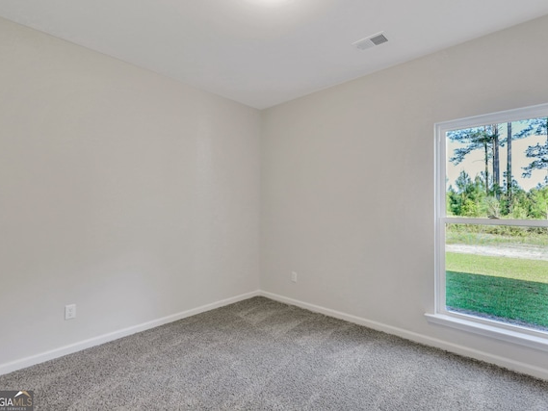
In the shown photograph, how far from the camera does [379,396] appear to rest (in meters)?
1.84

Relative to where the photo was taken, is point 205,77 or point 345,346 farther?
point 205,77

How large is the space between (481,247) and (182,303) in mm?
2979

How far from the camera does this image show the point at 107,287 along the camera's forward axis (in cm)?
261

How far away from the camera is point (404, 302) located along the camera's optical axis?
8.66ft

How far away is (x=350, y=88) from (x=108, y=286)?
3.11 metres

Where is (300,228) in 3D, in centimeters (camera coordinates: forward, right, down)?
(351, 34, 29)

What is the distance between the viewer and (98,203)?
8.41ft

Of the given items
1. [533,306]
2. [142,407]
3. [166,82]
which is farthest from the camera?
[166,82]

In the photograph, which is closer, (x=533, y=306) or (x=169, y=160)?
(x=533, y=306)

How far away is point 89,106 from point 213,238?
181 centimetres

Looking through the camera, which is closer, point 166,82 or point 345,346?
point 345,346

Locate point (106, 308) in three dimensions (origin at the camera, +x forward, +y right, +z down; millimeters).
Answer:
(2605, -1519, 936)

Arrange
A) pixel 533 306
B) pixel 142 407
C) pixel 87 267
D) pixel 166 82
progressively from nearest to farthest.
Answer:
pixel 142 407 < pixel 533 306 < pixel 87 267 < pixel 166 82

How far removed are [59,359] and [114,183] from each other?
4.91 ft

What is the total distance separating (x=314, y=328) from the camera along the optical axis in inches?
113

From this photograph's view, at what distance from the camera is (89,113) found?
2509 mm

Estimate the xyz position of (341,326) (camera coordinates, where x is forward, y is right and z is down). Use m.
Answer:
(2.90, 0.70, 1.25)

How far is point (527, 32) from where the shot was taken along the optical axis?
2039mm

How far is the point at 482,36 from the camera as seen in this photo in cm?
221

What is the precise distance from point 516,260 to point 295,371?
193cm

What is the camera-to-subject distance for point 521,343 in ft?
6.68

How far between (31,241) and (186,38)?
2.01 metres
